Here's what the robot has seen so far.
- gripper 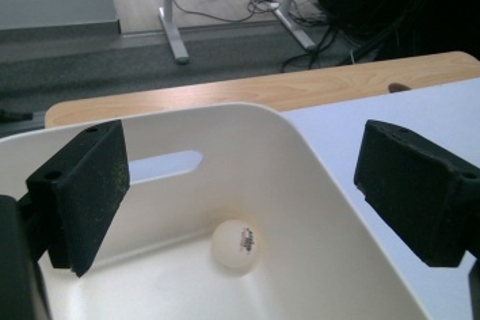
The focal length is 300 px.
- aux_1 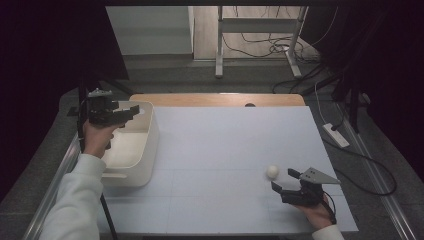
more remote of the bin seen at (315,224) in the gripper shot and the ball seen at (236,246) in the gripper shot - The ball.
